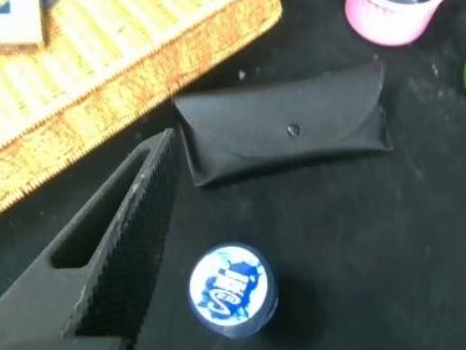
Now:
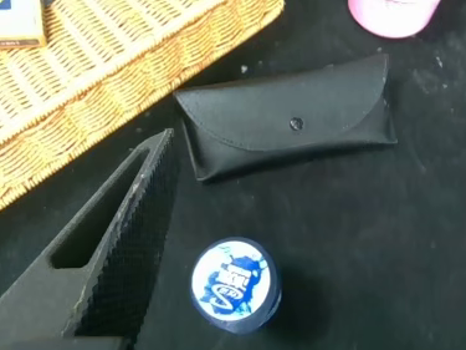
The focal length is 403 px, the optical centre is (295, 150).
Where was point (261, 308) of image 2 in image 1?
[258, 313]
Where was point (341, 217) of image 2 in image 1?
[337, 222]
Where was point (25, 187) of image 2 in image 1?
[23, 191]
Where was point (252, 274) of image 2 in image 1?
[250, 279]
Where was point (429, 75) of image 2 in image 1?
[425, 82]
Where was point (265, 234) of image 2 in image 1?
[262, 240]
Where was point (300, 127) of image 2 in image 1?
[297, 133]
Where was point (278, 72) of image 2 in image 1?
[276, 79]
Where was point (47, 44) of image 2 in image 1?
[46, 49]
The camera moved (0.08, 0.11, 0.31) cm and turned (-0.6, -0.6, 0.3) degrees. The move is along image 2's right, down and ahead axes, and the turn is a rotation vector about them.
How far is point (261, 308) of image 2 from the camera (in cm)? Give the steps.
Match in image 1: (258, 313)
Lens distortion: small
Without the rotation = (258, 313) rotated by (0.6, 0.6, -0.3) degrees = (263, 308)
Shift in x = 263 - 261 = 2 px, too small to triangulate
Estimated depth ≈ 20.7 cm
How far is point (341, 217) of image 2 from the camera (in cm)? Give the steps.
Match in image 1: (337, 222)
Lens distortion: small
Without the rotation = (337, 222) rotated by (0.6, 0.6, -0.3) degrees = (342, 218)
Shift in x = 342 - 341 = 1 px, too small to triangulate
Estimated depth ≈ 30.7 cm
